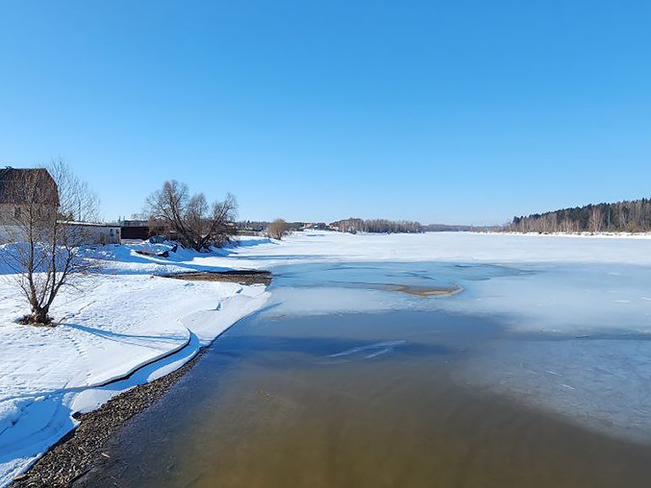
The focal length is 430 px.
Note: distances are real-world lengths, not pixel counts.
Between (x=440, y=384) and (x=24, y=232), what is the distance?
11121 mm

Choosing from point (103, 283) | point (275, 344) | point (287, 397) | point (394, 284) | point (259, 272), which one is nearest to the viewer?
point (287, 397)

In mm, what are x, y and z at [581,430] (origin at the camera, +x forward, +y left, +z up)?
(6143, -3646, -2702)

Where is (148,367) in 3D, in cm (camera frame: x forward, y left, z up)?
(845, 360, -254)

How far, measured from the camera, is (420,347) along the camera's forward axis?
409 inches

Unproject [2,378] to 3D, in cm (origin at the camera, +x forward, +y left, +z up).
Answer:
(654, 517, -218)

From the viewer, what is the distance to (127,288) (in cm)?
1713

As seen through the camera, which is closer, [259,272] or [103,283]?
[103,283]

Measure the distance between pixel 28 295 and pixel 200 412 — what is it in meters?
6.96

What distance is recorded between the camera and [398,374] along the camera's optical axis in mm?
8436

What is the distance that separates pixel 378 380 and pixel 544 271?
2382 cm

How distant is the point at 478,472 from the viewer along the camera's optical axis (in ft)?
16.5

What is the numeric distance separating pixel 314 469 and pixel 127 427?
2.95 m

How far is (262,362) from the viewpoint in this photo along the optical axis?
365 inches

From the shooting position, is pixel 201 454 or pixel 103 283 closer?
pixel 201 454

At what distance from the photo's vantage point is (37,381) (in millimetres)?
6691

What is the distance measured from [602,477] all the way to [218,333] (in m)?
9.31

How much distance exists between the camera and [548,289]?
19.8m

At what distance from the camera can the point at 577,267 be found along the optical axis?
30272 mm

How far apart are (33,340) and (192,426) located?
5133mm

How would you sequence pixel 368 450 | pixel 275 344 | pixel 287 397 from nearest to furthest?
pixel 368 450 → pixel 287 397 → pixel 275 344

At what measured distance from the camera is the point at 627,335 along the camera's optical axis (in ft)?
37.2
